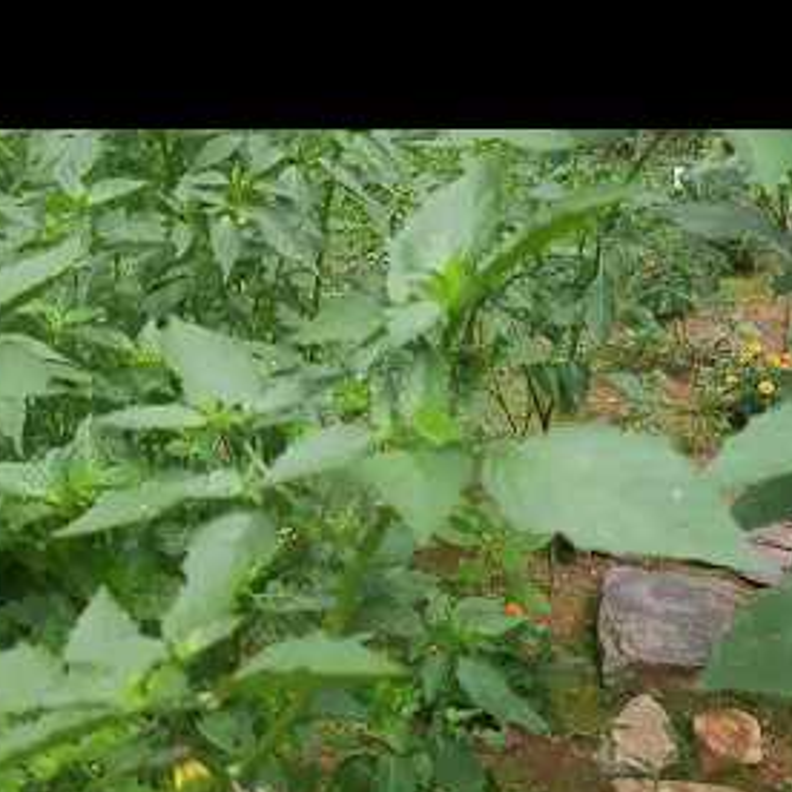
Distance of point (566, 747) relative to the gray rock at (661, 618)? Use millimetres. 269mm
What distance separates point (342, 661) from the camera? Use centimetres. 123.1cm
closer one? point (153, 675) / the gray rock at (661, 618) point (153, 675)
